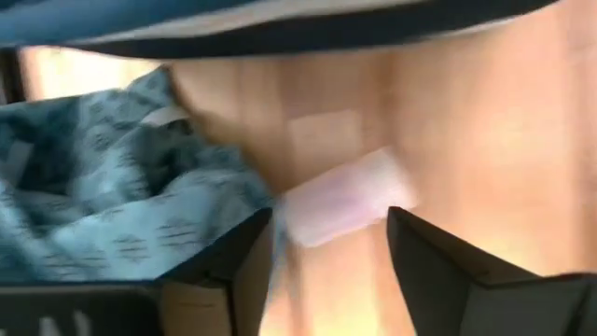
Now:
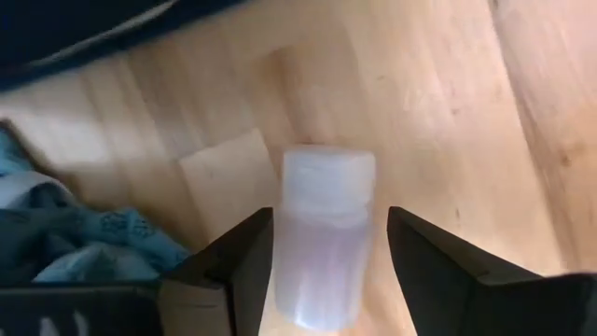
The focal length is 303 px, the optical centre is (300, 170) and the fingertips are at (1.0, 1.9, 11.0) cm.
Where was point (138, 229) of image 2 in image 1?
[236, 164]
